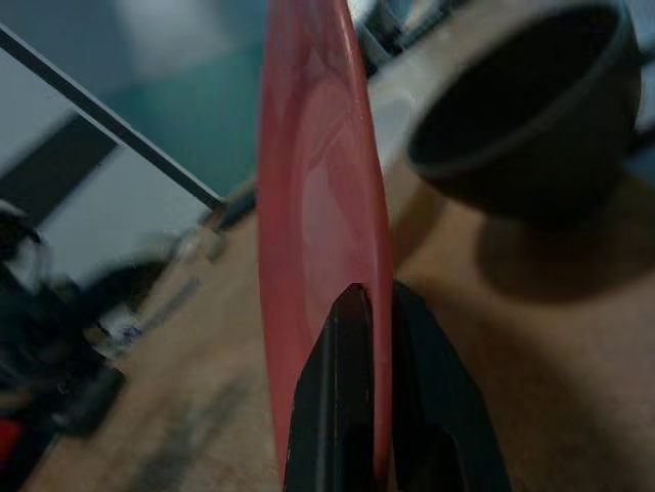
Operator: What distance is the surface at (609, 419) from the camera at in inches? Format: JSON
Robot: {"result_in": 4.6}
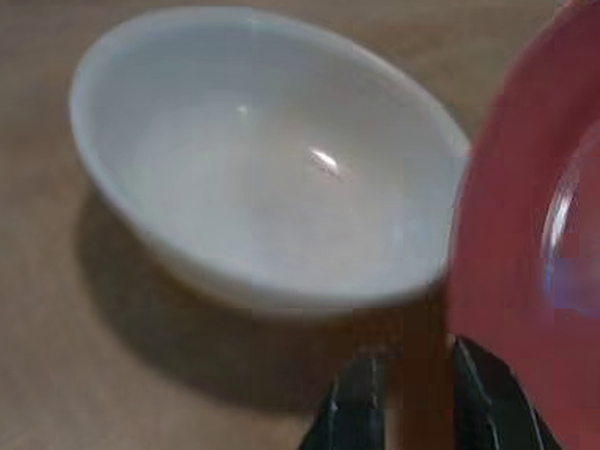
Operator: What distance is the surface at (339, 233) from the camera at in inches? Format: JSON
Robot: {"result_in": 9.4}
